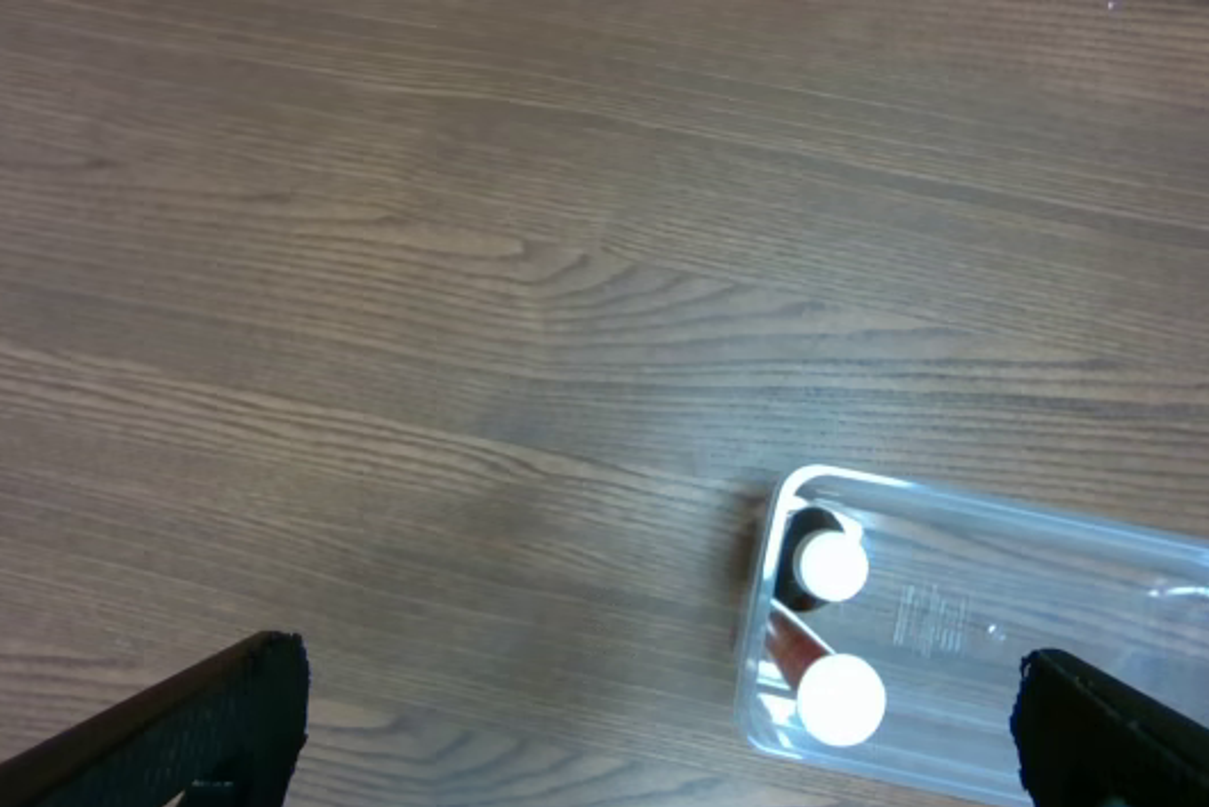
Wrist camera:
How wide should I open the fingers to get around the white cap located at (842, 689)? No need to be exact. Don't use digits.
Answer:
Three centimetres
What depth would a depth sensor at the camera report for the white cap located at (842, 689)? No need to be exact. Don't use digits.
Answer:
Twenty-nine centimetres
